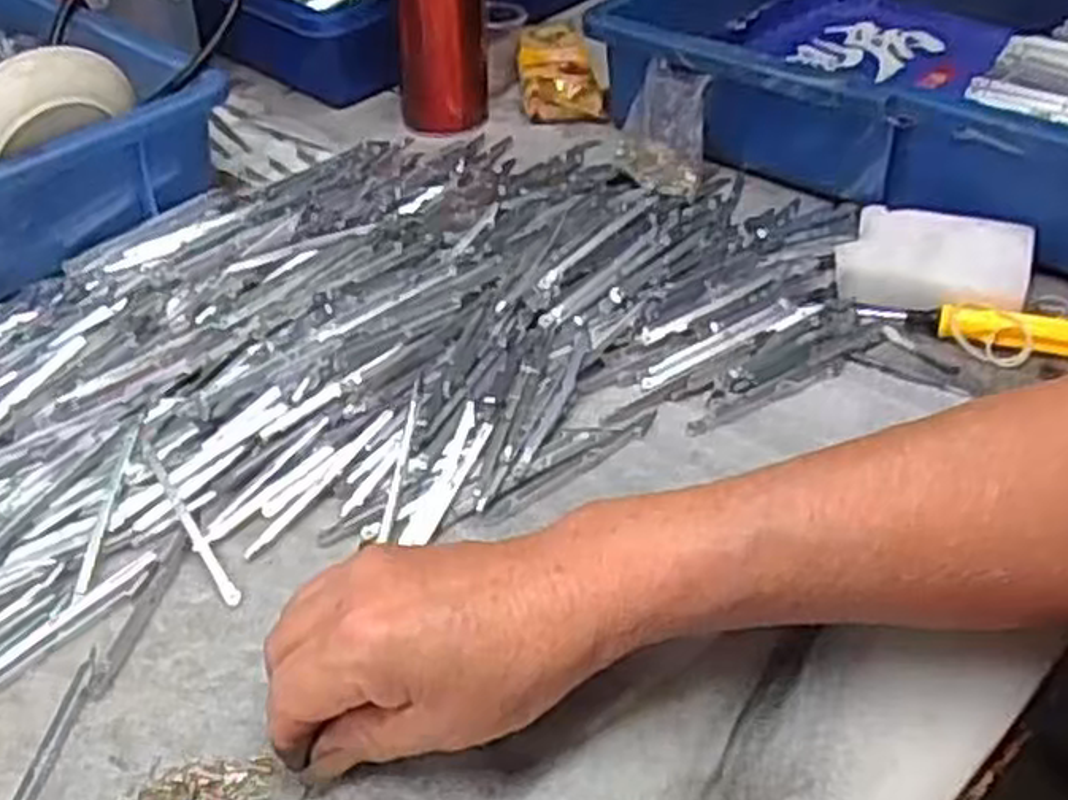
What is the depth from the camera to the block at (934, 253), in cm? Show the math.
Edge pixels: (835, 254), (1033, 271)
Actual size across the view ≈ 9.8 cm
Size in pixels = √((1033 - 835)² + (271 - 254)²) = 199 px
Focal length ≈ 1100 px
Depth = focal length × actual size / size in pixels = 1100 × 9.8 / 199 = 54.2 cm
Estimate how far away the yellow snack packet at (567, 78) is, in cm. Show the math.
Edge pixels: (561, 19), (561, 123)
Actual size across the view ≈ 7.2 cm
Size in pixels = 123 - 19 = 104 px
Depth = focal length × actual size / size in pixels = 1100 × 7.2 / 104 = 76.2 cm
